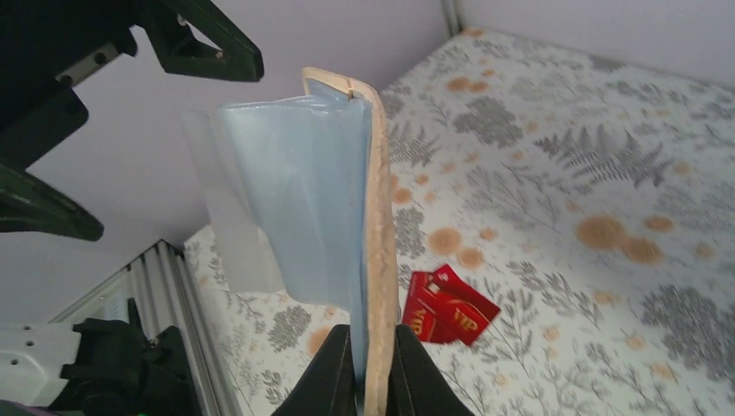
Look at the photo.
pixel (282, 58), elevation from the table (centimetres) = 14.5
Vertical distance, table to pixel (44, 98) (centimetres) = 36.2
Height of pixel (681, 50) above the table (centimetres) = 3.4
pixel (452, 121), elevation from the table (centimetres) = 0.0
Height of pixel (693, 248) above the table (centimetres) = 0.0
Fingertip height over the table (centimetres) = 30.9
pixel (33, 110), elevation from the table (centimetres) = 36.1
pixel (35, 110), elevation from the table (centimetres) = 36.1
